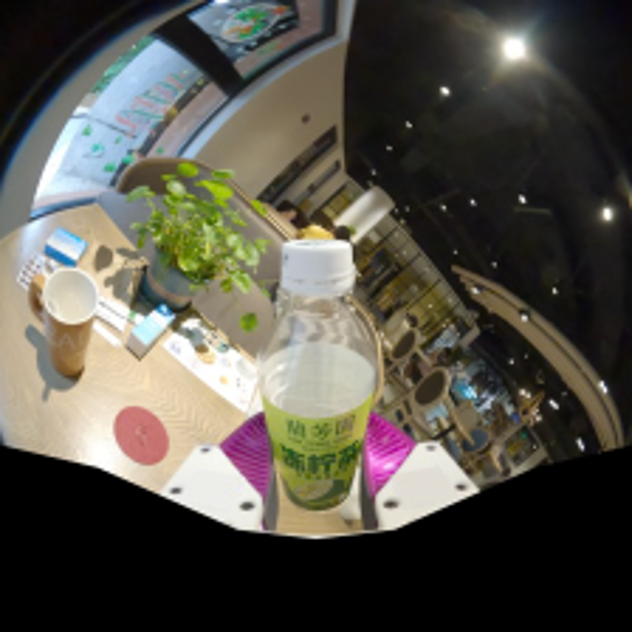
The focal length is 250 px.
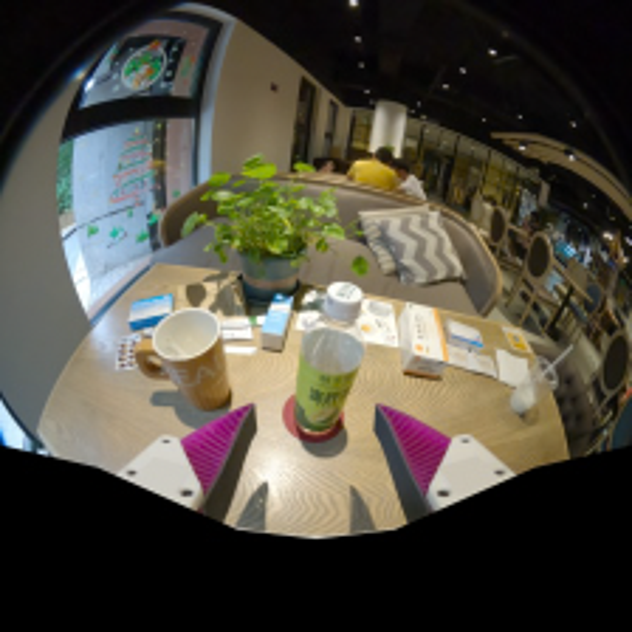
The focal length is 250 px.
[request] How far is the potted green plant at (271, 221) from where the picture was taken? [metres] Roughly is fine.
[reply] Roughly 0.41 m.
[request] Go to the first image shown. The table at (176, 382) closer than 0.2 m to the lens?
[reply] Nope.
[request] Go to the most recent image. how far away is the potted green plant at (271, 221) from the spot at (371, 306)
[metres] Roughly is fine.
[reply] Around 0.30 m.
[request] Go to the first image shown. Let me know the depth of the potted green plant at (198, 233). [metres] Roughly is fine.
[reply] Approximately 0.38 m.
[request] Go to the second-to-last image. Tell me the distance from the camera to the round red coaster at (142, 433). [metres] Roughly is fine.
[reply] Depth: 0.25 m.
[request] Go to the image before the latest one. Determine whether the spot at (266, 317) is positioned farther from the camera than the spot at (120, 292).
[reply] Yep.
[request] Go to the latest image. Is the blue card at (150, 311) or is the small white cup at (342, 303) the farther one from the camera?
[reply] The blue card lies farther out.
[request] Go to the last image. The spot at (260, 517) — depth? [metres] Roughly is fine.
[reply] Roughly 0.21 m.
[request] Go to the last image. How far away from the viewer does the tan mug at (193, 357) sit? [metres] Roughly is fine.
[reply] Estimated at 0.24 m.
